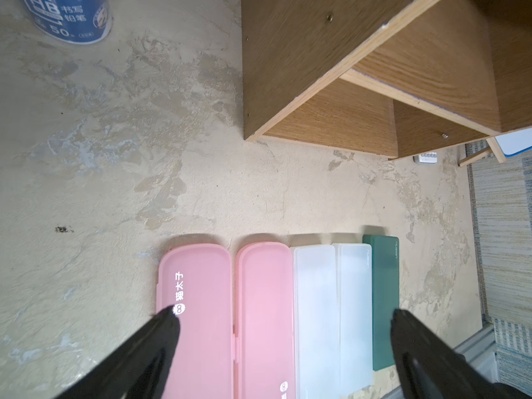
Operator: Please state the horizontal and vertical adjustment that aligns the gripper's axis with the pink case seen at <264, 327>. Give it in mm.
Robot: The alignment correction needed for the pink case seen at <264, 327> in the gripper frame is 29 mm left and 168 mm down.
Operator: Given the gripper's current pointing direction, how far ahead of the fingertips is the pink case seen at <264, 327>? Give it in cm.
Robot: About 11.0 cm along the axis.
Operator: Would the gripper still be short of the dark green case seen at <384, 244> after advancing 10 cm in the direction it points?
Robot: Yes
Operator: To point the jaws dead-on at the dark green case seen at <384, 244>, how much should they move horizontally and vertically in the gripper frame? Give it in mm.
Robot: To line the gripper up with the dark green case seen at <384, 244> in its own frame, it should move 168 mm right and 162 mm down.
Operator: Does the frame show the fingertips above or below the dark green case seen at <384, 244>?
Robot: The fingertips appear below the dark green case seen at <384, 244> in the frame.
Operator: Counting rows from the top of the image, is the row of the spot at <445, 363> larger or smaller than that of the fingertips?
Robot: The row number is larger for the spot at <445, 363>.
